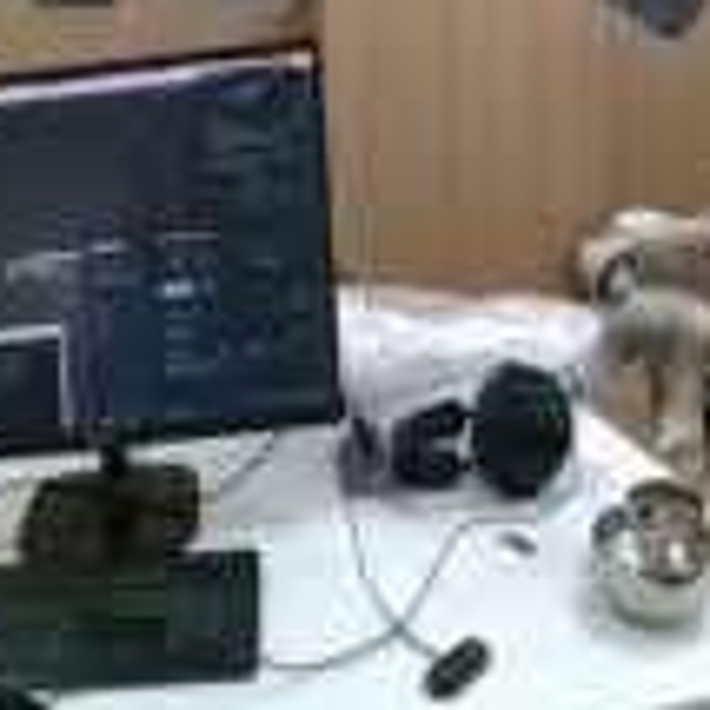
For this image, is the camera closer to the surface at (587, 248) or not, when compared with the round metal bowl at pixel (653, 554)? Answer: No
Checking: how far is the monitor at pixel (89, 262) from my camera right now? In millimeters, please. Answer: 986 mm
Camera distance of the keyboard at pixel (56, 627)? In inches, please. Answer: 34.2 in
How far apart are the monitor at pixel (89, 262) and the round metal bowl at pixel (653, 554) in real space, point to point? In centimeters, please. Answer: 60.9 cm
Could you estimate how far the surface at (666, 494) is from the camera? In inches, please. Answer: 39.1 in
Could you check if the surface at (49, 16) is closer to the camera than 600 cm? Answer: Yes
